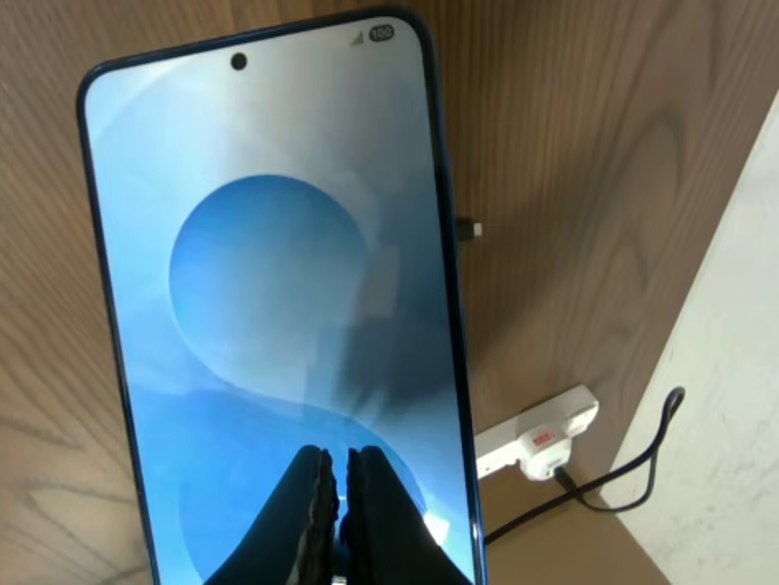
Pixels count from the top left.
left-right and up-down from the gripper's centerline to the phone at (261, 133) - Left: 0.013 m / up: 0.054 m
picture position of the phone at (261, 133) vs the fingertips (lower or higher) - Higher
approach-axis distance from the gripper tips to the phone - 0.035 m
